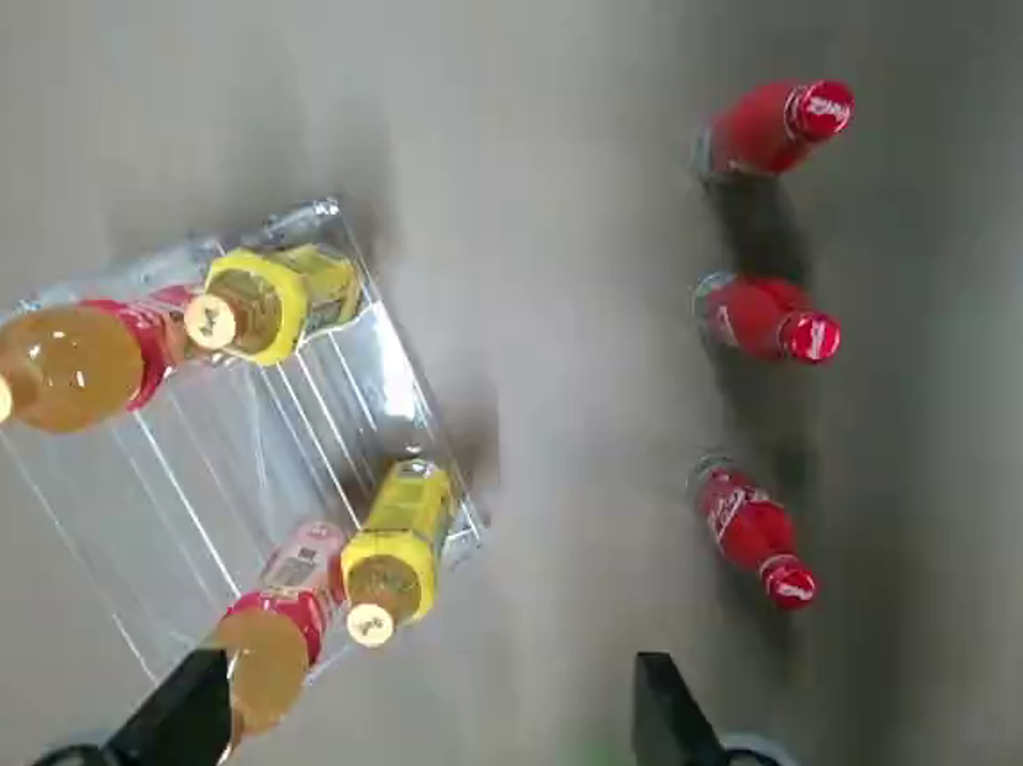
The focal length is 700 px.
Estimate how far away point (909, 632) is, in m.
0.615
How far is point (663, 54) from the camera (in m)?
0.500
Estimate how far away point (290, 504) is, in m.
0.634
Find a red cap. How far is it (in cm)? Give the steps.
Pixel: (820, 108)
Opposite edges: (820, 81), (820, 141)
Apparent size = 141 − 81 = 60 px
True size ≈ 2.9 cm
Depth = focal length × true size ÷ apparent size = 700 × 2.9 ÷ 60 = 33.8 cm
